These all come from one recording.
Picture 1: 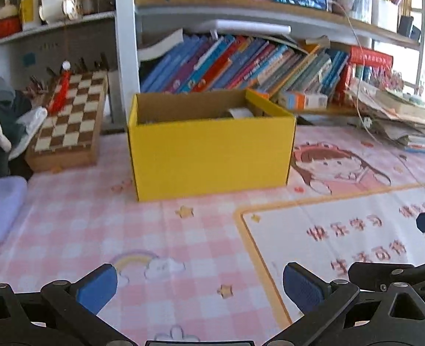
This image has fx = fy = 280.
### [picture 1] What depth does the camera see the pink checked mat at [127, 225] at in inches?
Looks like 13.7in.

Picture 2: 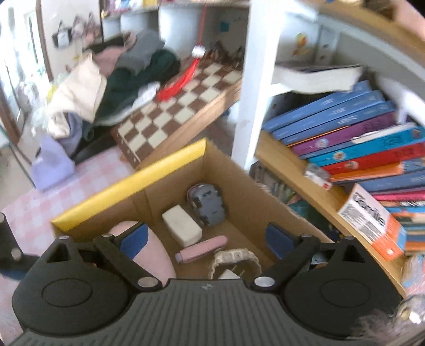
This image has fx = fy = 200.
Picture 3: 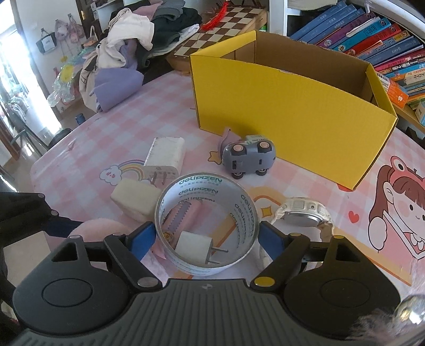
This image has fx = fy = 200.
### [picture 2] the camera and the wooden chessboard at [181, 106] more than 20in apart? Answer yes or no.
No.

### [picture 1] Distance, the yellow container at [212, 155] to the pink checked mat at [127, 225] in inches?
roughly 5.9in

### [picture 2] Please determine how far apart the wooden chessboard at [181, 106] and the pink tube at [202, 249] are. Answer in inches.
Best guess: 9.7in.

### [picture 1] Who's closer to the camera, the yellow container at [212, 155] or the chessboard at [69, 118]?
The yellow container is nearer.

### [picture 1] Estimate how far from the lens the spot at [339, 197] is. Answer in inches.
Maybe 16.5in.

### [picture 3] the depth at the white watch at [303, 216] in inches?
I'd say 6.1in.

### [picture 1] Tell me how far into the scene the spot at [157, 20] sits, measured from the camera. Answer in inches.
30.6in or so.

